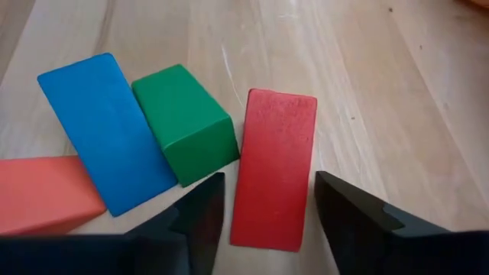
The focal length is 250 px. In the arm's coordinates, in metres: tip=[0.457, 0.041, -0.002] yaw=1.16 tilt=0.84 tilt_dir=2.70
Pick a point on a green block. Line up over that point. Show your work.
Green block: pixel (189, 121)
Where the gripper would land: (270, 181)
Gap right in the image ~ -0.034 m
Gap up in the image ~ 0.015 m
Image right, in the arm's axes = (cos(yaw), sin(yaw)) = (cos(1.16), sin(1.16)) = (0.399, 0.917)
Image up, in the arm's axes = (-sin(yaw), cos(yaw)) = (-0.917, 0.399)
Move = gap right * image right + gap up * image up = -0.034 * (0.399, 0.917) + 0.015 * (-0.917, 0.399) = (-0.027, -0.025) m
New position = tip + move = (0.457, 0.041) + (-0.027, -0.025) = (0.430, 0.016) m
Length of the move = sqrt((-0.027)**2 + (-0.025)**2) = 0.037 m
Lined up to begin with (within 0.02 m)? 0.037 >= 0.02, so no
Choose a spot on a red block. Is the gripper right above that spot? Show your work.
Red block: pixel (267, 228)
Where the gripper would land: (270, 181)
Gap right in the image ~ -0.003 m
Gap up in the image ~ -0.021 m
Image right, in the arm's axes = (cos(yaw), sin(yaw)) = (cos(1.16), sin(1.16)) = (0.399, 0.917)
Image up, in the arm's axes = (-sin(yaw), cos(yaw)) = (-0.917, 0.399)
Move = gap right * image right + gap up * image up = -0.003 * (0.399, 0.917) + (-0.021) * (-0.917, 0.399) = (0.018, -0.011) m
New position = tip + move = (0.457, 0.041) + (0.018, -0.011) = (0.475, 0.030) m
Length of the move = sqrt(0.018**2 + (-0.011)**2) = 0.021 m
Lined up (within 0.02 m)? 0.021 >= 0.02, so no
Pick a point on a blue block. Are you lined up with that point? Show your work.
Blue block: pixel (85, 87)
Where the gripper would land: (270, 181)
Gap right in the image ~ -0.075 m
Gap up in the image ~ 0.027 m
Image right, in the arm's axes = (cos(yaw), sin(yaw)) = (cos(1.16), sin(1.16)) = (0.399, 0.917)
Image up, in the arm's axes = (-sin(yaw), cos(yaw)) = (-0.917, 0.399)
Move = gap right * image right + gap up * image up = -0.075 * (0.399, 0.917) + 0.027 * (-0.917, 0.399) = (-0.055, -0.058) m
New position = tip + move = (0.457, 0.041) + (-0.055, -0.058) = (0.402, -0.017) m
Length of the move = sqrt((-0.055)**2 + (-0.058)**2) = 0.080 m
Lined up (within 0.02 m)? 0.080 >= 0.02, so no
